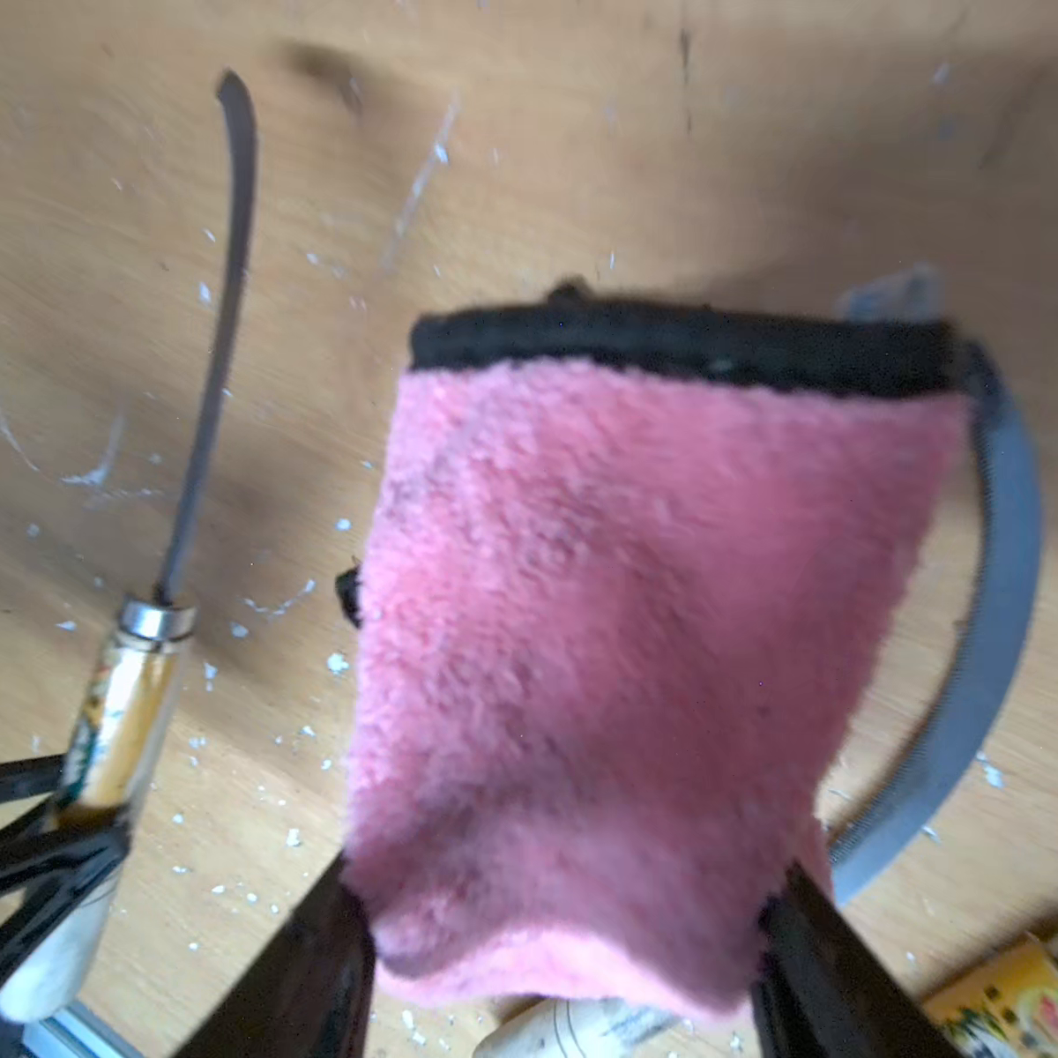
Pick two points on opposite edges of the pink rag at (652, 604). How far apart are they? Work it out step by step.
True size ≈ 8.2 cm
Opposite edges: (613, 996), (676, 371)
Apparent size = √((676 − 613)² + (996 − 371)²) = 628 px
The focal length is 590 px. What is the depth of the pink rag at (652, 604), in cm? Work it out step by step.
Depth = focal length × true size ÷ apparent size = 590 × 8.2 ÷ 628 = 7.7 cm
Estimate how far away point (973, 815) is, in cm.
17.2
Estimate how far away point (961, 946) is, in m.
0.18
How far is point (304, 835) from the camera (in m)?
0.25
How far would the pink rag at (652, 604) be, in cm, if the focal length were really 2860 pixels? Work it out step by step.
Depth = focal length × true size ÷ apparent size = 2860 × 8.2 ÷ 628 = 37.3 cm
